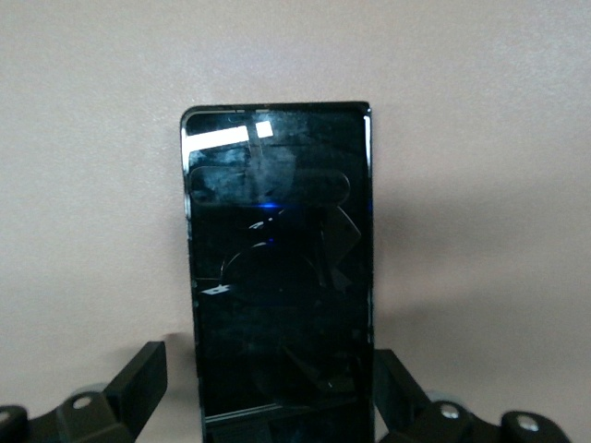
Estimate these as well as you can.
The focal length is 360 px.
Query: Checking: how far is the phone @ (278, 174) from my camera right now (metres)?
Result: 0.136
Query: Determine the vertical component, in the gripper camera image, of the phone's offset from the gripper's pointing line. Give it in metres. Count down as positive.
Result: -0.081
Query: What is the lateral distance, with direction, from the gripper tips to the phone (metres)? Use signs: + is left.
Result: -0.003
